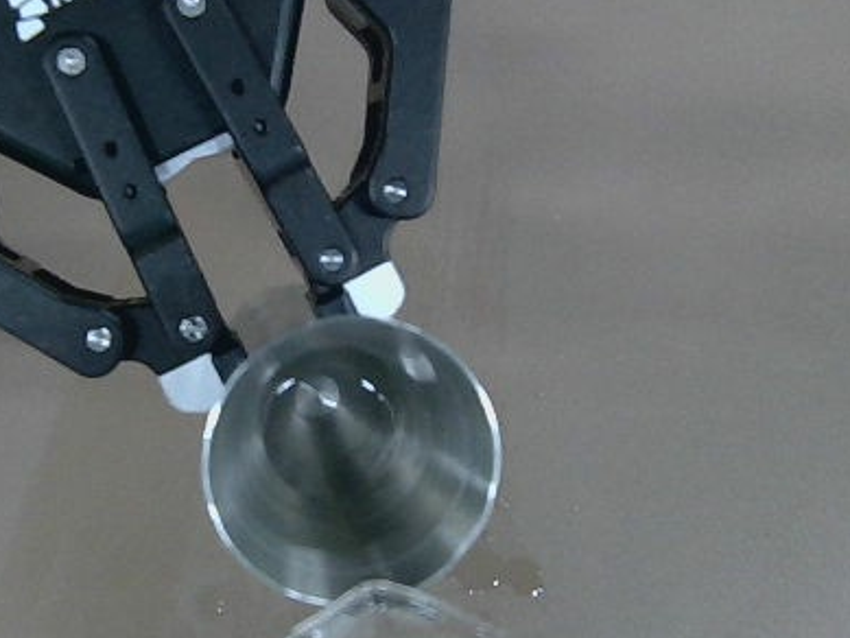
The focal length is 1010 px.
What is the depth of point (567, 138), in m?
0.44
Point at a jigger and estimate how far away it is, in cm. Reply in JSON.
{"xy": [352, 438], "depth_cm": 19.2}
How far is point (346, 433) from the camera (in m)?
0.19
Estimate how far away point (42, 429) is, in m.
0.39
